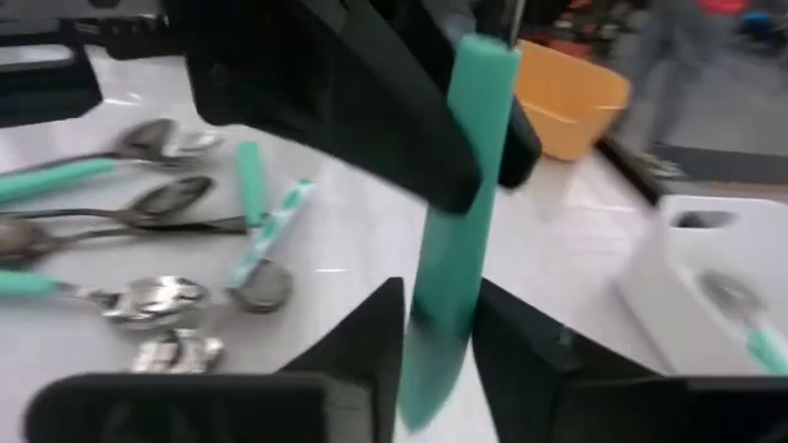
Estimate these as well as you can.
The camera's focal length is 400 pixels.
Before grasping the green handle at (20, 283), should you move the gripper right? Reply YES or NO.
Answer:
NO.
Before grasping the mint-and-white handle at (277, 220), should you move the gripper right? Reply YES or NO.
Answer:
NO.
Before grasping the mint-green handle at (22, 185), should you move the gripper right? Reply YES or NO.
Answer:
NO.
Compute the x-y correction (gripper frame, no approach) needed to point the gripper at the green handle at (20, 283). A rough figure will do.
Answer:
You'd move 216 millimeters left and 51 millimeters down.
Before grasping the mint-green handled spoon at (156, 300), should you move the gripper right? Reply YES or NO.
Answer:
NO.
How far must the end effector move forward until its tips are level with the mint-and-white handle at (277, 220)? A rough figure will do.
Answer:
173 millimeters or so.
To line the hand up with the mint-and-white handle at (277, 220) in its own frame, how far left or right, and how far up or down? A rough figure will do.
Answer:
You'd move 95 millimeters left and 43 millimeters down.
